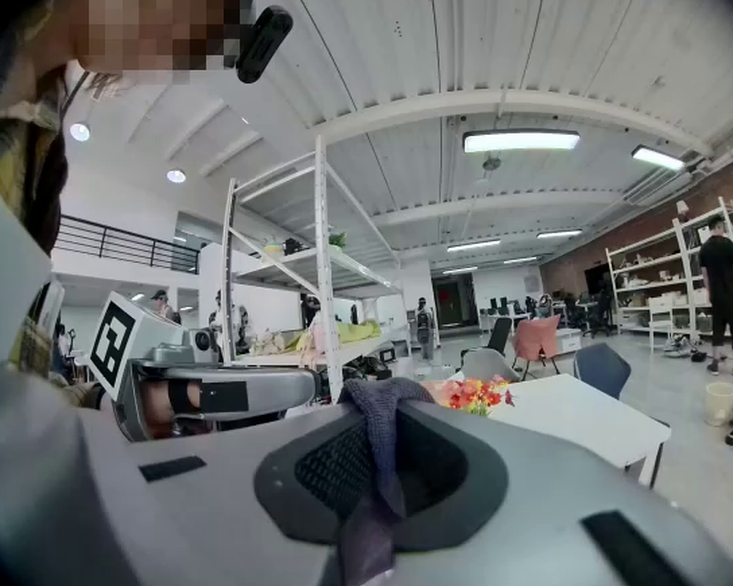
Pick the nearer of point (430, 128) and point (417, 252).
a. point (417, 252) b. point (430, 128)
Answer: b
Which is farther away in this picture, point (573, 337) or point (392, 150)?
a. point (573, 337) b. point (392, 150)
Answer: a
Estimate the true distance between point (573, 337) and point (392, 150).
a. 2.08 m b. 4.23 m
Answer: b
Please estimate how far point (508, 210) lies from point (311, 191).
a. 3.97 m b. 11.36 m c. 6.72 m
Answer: a
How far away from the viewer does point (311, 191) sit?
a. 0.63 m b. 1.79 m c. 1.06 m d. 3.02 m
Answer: c
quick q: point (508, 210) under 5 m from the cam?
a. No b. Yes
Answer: b
